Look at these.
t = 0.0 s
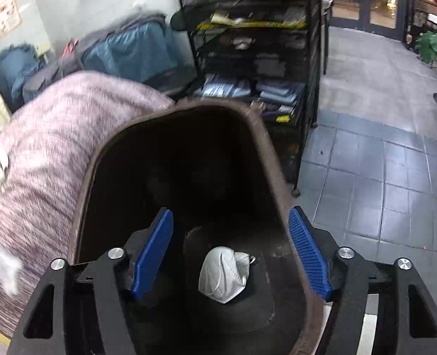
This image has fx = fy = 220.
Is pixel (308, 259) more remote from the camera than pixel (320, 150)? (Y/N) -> N
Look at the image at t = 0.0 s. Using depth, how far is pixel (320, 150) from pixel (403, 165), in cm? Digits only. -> 49.1
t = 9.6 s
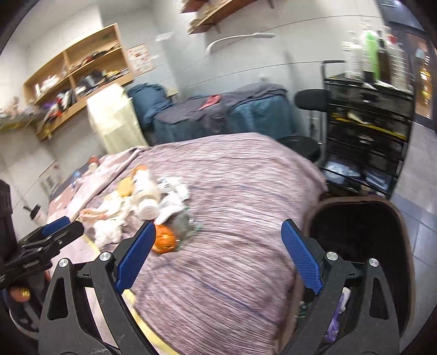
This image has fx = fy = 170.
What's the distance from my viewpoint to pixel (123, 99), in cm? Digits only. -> 135.6
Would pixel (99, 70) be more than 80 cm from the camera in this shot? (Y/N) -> Y
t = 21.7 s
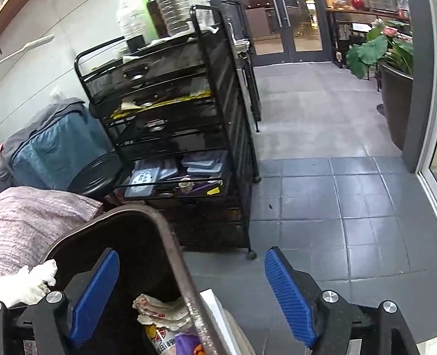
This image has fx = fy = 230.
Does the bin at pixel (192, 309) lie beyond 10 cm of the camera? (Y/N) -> Y
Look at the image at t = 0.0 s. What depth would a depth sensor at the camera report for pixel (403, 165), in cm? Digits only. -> 82.4
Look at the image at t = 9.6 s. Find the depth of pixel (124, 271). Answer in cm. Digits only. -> 6.5
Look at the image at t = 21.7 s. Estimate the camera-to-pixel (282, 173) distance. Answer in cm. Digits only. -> 128.6
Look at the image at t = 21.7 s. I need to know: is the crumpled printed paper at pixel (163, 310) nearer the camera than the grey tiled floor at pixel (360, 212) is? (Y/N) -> Y
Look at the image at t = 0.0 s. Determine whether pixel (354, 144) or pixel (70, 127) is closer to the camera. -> pixel (70, 127)
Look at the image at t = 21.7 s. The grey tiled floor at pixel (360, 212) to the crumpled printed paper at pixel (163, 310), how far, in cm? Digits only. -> 97.6
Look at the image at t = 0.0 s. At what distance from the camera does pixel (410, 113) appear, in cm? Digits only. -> 105.9
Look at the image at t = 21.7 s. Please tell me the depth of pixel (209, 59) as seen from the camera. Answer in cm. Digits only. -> 44.6
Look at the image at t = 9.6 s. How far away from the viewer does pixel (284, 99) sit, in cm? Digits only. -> 95.4
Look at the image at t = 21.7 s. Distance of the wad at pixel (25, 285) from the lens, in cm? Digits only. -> 12.7
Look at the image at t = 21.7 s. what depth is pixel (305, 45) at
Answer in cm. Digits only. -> 325.2
